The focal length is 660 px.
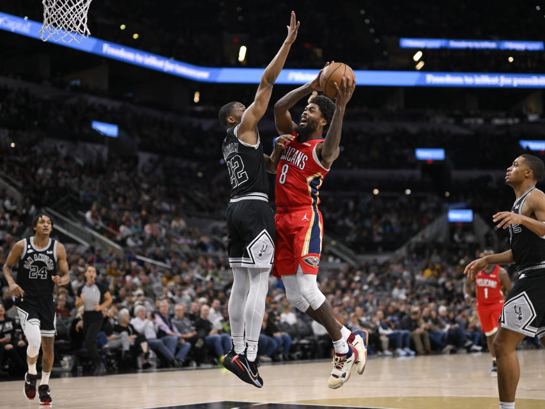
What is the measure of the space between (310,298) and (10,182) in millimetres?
15336

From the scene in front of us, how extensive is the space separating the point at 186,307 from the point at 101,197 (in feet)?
25.0

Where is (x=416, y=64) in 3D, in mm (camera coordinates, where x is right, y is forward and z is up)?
(7129, 32414, 6955)

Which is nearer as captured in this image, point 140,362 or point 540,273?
point 540,273

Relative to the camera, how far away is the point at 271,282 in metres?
17.8

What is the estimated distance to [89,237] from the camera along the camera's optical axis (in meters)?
17.5

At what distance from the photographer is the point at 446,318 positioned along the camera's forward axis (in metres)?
16.6

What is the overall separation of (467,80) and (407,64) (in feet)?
9.89

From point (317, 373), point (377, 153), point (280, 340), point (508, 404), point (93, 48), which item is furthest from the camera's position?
point (377, 153)

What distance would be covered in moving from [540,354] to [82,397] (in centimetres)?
1057

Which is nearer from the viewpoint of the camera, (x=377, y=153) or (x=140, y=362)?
(x=140, y=362)

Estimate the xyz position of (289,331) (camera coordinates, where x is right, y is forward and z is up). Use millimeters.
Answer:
(373, 14152, -2751)

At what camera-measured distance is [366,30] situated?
36.5 metres

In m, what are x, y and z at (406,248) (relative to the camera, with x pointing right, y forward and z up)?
(5.13, 25.12, -1.68)

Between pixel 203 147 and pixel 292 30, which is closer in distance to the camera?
pixel 292 30

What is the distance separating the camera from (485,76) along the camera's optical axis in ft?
105

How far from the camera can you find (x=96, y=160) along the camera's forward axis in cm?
2444

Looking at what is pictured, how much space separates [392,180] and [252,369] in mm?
25326

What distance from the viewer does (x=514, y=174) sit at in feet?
18.9

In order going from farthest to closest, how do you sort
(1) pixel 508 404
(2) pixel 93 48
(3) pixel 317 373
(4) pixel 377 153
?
(4) pixel 377 153
(2) pixel 93 48
(3) pixel 317 373
(1) pixel 508 404

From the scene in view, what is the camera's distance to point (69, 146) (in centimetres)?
2408

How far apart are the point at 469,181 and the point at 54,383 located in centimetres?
2436

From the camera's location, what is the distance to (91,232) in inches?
695
